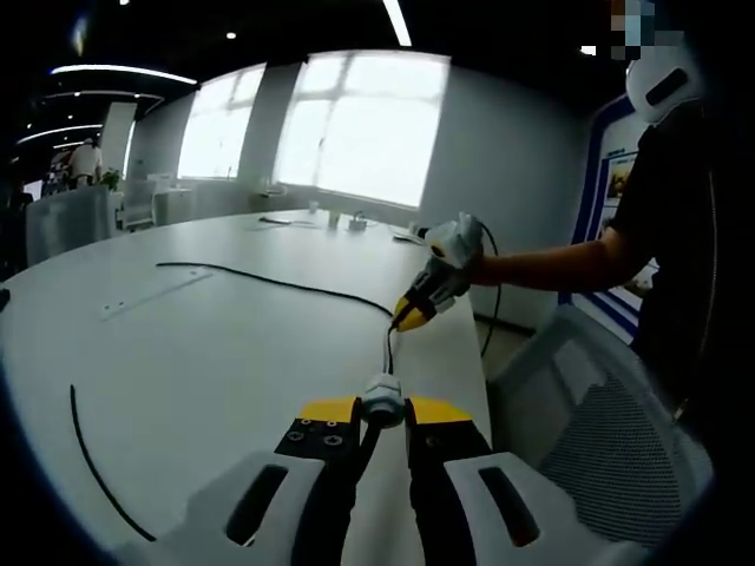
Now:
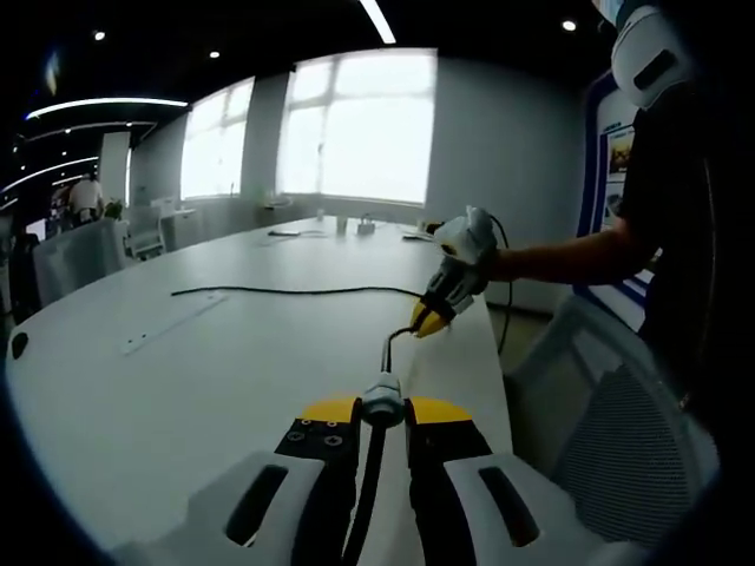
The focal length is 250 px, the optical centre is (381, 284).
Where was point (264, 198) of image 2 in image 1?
[260, 185]
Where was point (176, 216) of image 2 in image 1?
[170, 193]
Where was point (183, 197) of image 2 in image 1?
[180, 175]
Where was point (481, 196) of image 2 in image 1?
[476, 206]
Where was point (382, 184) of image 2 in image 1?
[379, 184]
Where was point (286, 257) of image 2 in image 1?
[274, 244]
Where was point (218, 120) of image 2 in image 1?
[225, 103]
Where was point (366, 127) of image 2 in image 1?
[370, 126]
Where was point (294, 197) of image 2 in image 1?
[289, 187]
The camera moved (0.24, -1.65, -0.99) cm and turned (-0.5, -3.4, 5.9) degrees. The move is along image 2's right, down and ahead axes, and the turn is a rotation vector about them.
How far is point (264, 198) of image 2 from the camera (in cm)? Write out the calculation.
Same point in image 1: (260, 185)
Lens distortion: too large to triangulate
Depth by eye ≈ 251.7 cm
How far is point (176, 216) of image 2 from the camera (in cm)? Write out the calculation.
Same point in image 1: (170, 193)
Lens distortion: too large to triangulate
Depth by eye ≈ 239.4 cm
